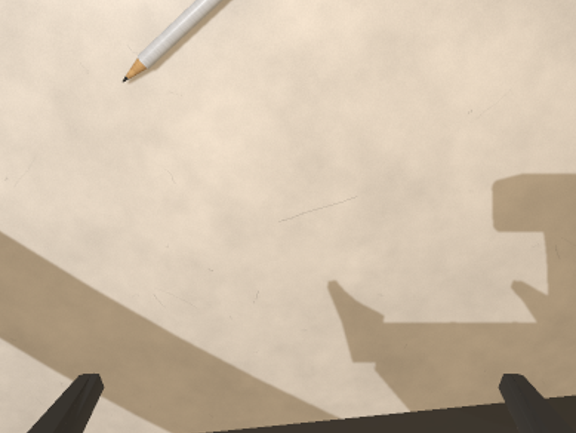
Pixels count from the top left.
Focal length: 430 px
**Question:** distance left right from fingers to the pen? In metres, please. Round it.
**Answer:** Left: 0.06 meters.

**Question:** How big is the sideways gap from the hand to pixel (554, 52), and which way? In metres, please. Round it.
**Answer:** Right: 0.14 meters.

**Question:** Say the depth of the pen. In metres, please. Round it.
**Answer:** 0.22 meters.

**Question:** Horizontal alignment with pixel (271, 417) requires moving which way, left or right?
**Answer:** Left.

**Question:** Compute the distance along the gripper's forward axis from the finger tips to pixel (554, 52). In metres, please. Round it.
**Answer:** 0.18 meters.

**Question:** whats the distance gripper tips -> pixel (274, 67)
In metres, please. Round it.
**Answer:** 0.19 meters.

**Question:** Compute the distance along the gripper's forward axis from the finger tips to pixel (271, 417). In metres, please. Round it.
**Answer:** 0.16 meters.

